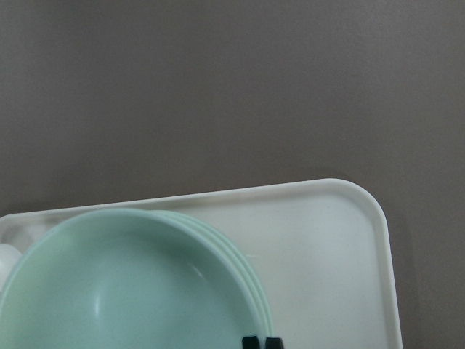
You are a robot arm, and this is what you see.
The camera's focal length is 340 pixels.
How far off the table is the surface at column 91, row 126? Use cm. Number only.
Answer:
0.0
